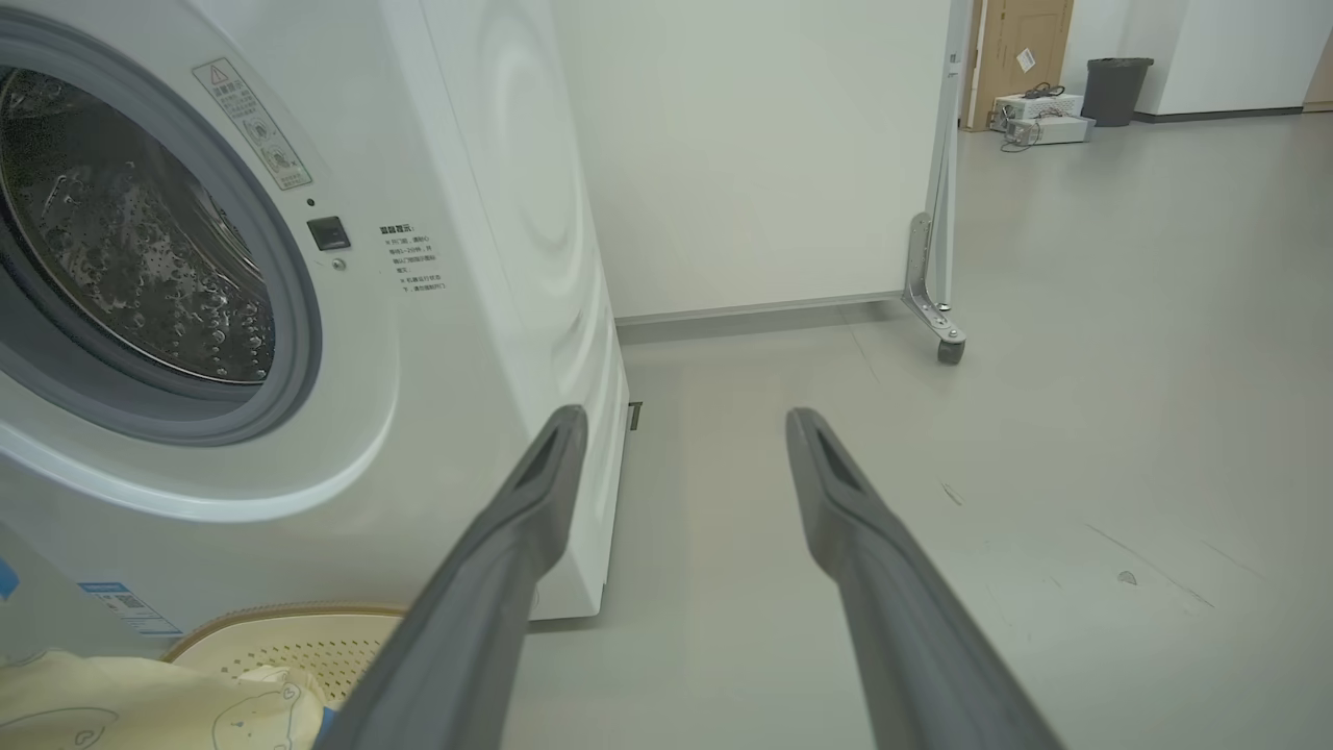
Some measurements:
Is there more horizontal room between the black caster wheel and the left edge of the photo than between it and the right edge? yes
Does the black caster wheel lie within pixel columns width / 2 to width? yes
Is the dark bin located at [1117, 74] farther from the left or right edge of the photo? left
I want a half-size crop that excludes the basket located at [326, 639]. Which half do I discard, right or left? left
